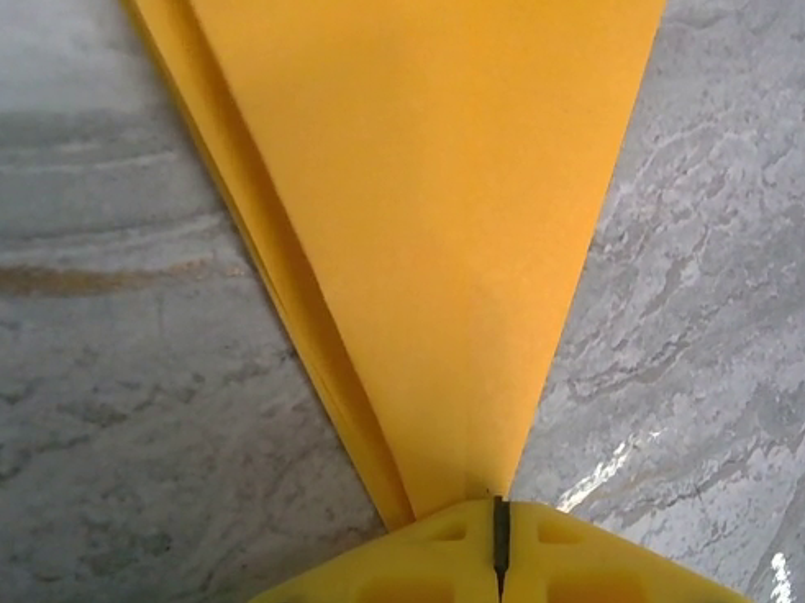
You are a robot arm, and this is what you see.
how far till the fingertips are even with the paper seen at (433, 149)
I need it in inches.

0.4 inches.

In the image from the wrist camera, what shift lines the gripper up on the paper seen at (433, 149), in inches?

Left by 0.3 inches / up by 2.1 inches.

